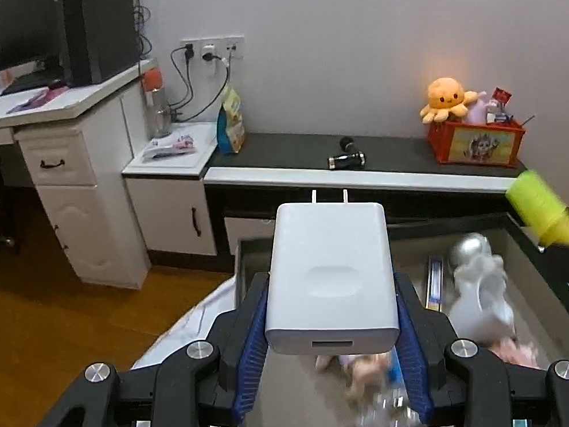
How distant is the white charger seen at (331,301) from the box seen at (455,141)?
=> 118.4 centimeters
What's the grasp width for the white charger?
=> 3.7 centimeters
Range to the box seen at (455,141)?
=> 117.5 centimeters
